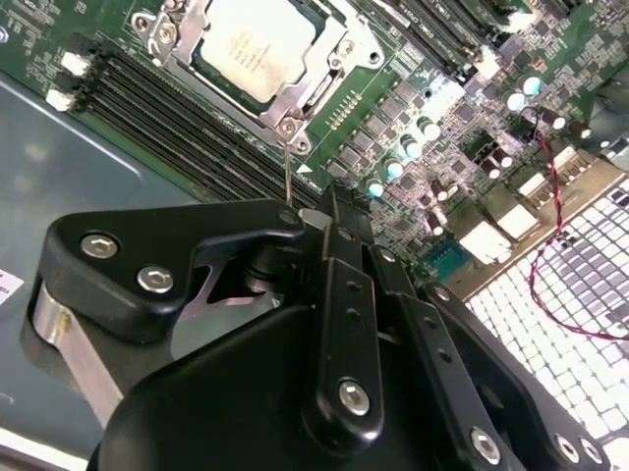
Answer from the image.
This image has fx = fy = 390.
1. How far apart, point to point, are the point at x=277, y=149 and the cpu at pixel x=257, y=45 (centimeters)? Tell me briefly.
About 5.2 cm apart.
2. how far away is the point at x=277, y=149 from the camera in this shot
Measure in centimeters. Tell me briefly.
Roughly 20.8 cm from the viewpoint.
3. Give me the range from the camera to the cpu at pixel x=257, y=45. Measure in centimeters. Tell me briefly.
Around 17.5 cm.
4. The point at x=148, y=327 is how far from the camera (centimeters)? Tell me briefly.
The point at x=148, y=327 sits about 6.9 cm away.
